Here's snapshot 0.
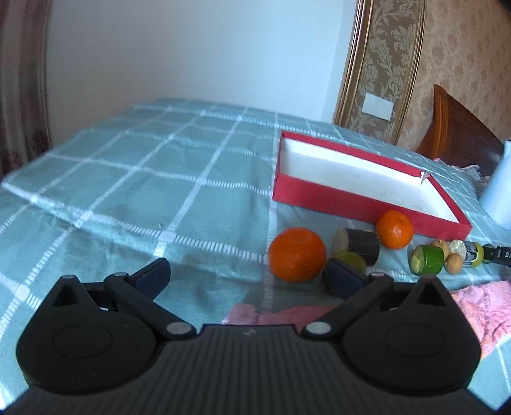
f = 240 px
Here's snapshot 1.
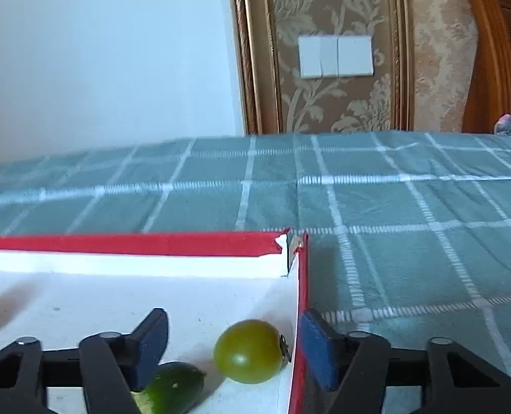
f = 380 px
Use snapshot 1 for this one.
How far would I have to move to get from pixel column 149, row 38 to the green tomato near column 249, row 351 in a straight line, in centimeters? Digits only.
75.2
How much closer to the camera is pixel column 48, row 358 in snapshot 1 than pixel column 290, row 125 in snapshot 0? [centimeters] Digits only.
50.2
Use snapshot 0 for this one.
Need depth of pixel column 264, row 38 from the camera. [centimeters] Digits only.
74.4
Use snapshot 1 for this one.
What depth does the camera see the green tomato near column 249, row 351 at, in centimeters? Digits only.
17.2
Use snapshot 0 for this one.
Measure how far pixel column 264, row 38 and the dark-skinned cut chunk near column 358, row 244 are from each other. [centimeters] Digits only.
86.4
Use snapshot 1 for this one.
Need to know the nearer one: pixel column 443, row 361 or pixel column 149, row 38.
pixel column 443, row 361
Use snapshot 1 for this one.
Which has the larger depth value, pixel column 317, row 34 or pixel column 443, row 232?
pixel column 317, row 34
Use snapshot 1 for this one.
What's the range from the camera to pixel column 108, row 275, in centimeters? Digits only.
27.7
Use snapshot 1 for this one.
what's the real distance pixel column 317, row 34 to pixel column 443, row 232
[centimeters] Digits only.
57.5
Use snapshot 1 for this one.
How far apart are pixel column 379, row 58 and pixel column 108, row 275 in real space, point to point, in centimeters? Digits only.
75.5
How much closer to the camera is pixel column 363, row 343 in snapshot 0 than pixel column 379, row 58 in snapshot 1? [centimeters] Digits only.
73.4
